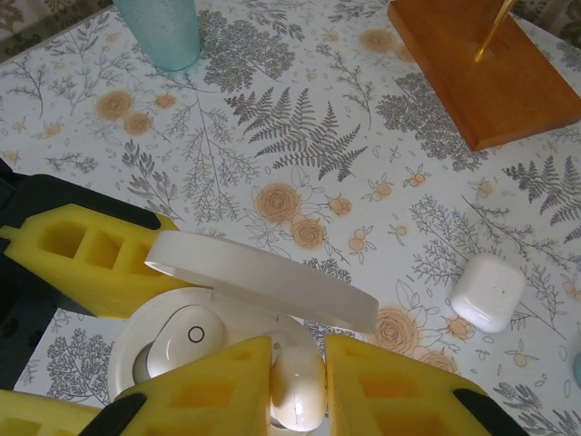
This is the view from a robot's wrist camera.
d(the surface at x=303, y=214, the surface at x=390, y=357):
9.8 in.
the surface at x=303, y=214 depth (from camera):
12.7 in.
the surface at x=378, y=18 depth value:
16.9 in.
point-to-point distance the surface at x=354, y=245–the surface at x=75, y=321:
9.5 in.
far object the surface at x=354, y=245 vs the surface at x=390, y=357:
The surface at x=354, y=245.
